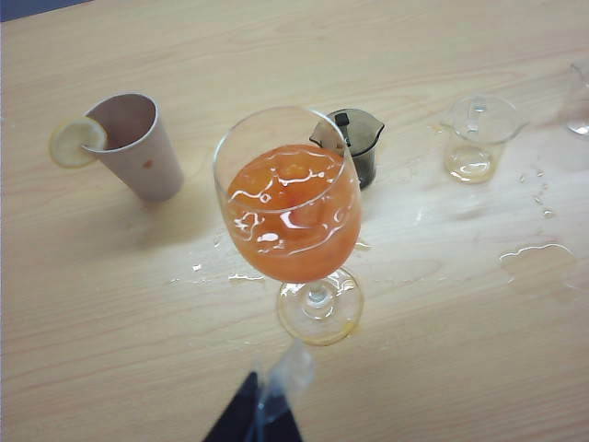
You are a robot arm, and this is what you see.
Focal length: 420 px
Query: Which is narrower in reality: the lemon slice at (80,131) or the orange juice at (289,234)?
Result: the lemon slice
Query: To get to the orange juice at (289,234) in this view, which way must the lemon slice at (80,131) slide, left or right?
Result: right
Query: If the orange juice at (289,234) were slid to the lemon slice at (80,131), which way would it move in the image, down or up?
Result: up
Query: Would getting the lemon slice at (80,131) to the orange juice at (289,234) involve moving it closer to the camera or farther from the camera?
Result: closer
